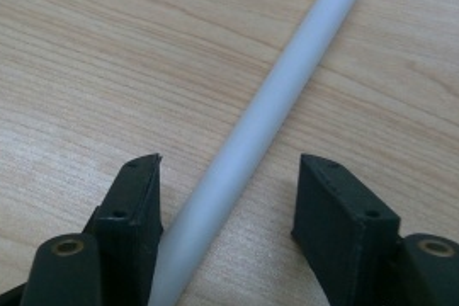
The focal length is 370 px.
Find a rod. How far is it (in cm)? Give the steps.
Pixel: (264, 116)
Edges: (223, 147), (255, 166)
Size in the image = sqrt((255 - 223)^2 + (166 - 147)^2) = 37 px
Actual size ≈ 1.1 cm
Distance = focal length * actual size / size in the image = 370 * 1.1 / 37 = 11.0 cm
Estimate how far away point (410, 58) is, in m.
0.13
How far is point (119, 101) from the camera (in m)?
0.12
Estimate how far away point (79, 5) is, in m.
0.14
